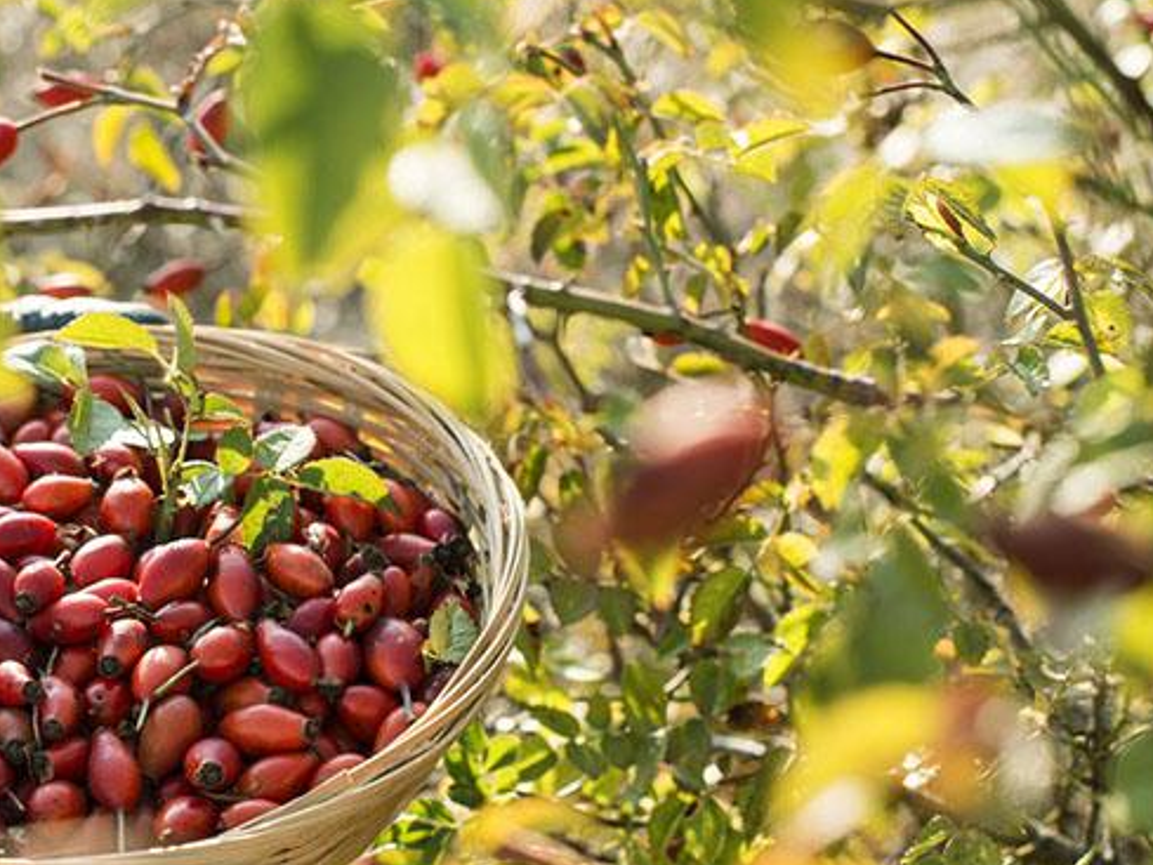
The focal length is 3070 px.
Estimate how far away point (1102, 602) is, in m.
0.523
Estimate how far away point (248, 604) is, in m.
0.820
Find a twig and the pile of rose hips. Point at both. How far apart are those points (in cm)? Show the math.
Twig: at (701, 338), depth ≈ 81.0 cm
Pile of rose hips: at (83, 630), depth ≈ 82.2 cm
Offset across the image ≈ 18.1 cm
Depth offset = 82.2 - 81.0 = 1.2 cm
Straight-line distance = √(offset across the image² + depth offset²) = √(18.1² + 1.2²) = 18.1 cm
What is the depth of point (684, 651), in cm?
82.1
